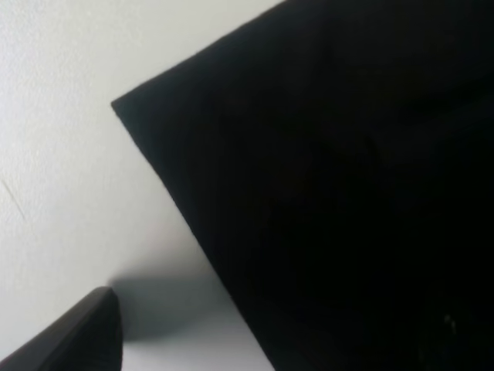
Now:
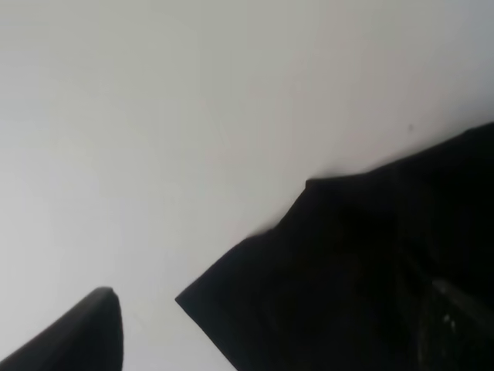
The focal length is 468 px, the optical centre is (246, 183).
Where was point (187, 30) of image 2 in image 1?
out of view
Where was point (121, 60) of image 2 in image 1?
out of view
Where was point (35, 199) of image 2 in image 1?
out of view
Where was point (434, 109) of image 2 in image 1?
out of view
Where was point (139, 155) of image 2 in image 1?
out of view
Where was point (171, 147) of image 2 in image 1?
out of view
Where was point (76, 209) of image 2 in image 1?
out of view
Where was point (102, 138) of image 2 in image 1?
out of view
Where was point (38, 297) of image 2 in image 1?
out of view
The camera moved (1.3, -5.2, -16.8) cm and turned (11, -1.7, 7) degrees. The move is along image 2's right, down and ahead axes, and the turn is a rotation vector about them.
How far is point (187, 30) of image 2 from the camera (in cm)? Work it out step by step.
Match in image 1: out of view, so can't triangulate
Depth: about 25.6 cm
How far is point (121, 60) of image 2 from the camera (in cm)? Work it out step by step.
Match in image 1: out of view, so can't triangulate
Depth: about 25.9 cm
